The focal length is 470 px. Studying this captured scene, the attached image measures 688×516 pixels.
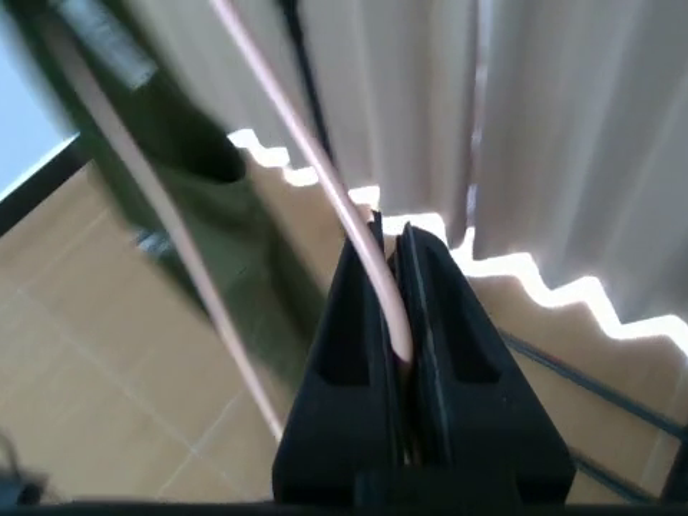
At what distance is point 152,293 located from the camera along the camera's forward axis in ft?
4.091

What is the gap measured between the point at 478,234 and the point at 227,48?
682 millimetres

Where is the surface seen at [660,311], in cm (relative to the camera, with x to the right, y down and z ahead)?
(66.2, 11.3, 94.8)

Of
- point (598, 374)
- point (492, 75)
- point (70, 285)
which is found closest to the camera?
point (492, 75)

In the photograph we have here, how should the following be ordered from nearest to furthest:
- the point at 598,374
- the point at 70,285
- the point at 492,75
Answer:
the point at 492,75 → the point at 598,374 → the point at 70,285

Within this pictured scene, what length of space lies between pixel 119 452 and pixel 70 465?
0.121 meters

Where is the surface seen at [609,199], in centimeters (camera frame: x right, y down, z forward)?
(46.9, -10.3, 80.4)

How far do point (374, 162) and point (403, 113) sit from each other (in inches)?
7.40

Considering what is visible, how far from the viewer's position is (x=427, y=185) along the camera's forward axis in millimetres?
1030

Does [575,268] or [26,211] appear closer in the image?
[575,268]

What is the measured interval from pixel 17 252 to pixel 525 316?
144.6cm

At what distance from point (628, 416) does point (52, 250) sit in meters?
1.545

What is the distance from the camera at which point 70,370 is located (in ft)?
3.915

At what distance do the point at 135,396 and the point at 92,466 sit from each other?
171 mm

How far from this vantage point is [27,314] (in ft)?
4.267

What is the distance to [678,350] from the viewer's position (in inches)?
36.58

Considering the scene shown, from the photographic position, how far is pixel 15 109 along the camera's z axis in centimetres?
142.7

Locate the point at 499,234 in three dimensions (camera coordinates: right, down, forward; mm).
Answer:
(351, -53, 1043)

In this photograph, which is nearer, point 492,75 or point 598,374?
point 492,75

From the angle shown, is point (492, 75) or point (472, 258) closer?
point (492, 75)

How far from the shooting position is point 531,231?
0.997 meters

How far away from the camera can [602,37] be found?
58.3cm

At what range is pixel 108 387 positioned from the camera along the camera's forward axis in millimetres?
1147
